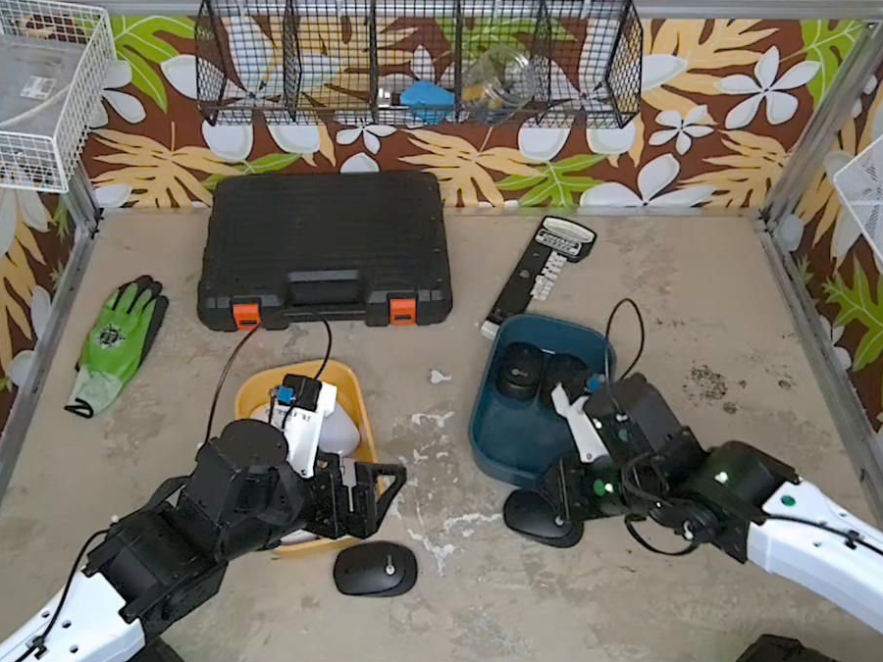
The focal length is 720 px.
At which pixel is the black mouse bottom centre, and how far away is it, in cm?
(361, 569), 83.8 cm
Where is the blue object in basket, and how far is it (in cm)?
(433, 103), 94.9 cm
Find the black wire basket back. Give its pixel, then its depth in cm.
(308, 45), 99.2 cm
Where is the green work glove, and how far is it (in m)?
(119, 337), 1.041 m
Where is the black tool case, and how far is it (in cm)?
(298, 245), 110.7 cm
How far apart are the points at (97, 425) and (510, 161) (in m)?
0.740
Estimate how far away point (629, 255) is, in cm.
117.4
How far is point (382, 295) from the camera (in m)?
1.026
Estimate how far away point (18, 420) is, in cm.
103.1
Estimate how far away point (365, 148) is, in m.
1.168
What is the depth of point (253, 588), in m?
0.850
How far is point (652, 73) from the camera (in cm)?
104.5
